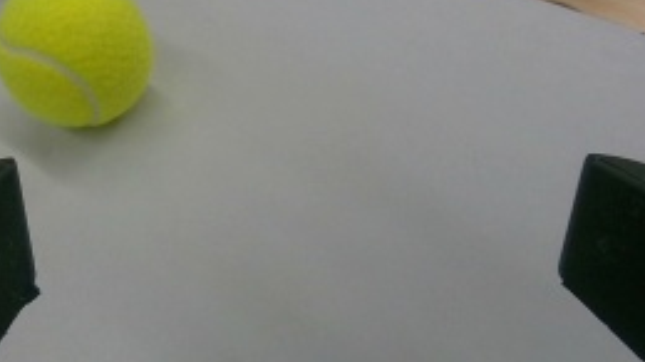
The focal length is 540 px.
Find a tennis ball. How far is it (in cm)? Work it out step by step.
Pixel: (73, 48)
Edge pixels: (11, 90), (137, 6)
Size in the image = sqrt((137 - 11)^2 + (90 - 6)^2) = 151 px
Real size: about 6.3 cm
Depth = focal length * real size / size in the image = 540 * 6.3 / 151 = 22.5 cm
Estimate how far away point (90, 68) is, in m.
0.21
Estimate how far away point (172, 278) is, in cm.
20.5
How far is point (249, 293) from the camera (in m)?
0.20
